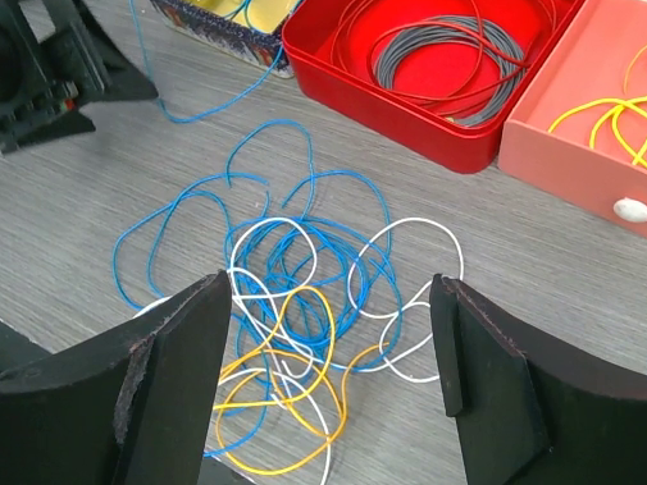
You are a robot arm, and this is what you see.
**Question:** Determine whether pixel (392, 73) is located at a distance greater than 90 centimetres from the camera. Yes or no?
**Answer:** No

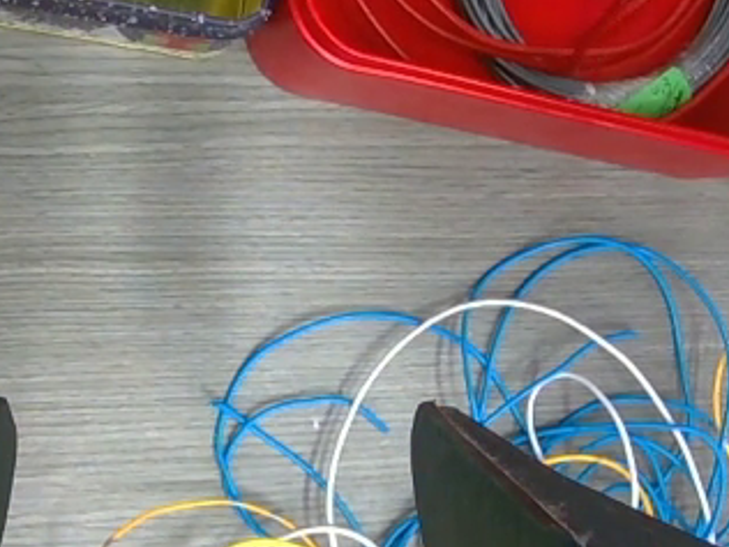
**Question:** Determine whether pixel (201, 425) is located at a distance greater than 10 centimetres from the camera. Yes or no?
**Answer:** Yes

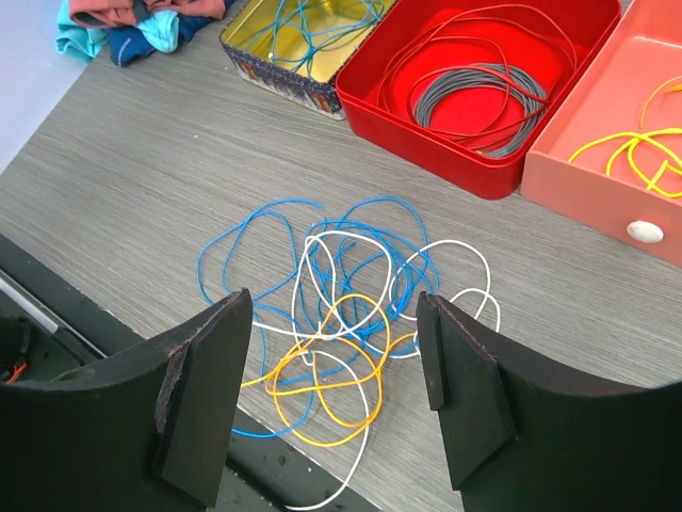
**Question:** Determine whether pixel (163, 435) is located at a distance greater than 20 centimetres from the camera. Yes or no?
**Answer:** No

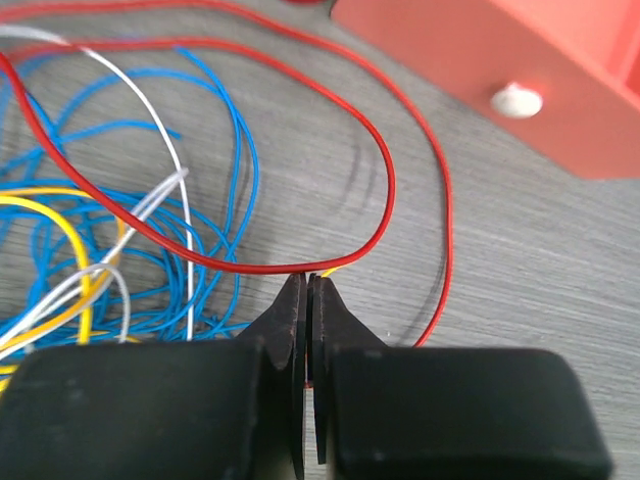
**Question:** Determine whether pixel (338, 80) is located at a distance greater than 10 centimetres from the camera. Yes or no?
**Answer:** Yes

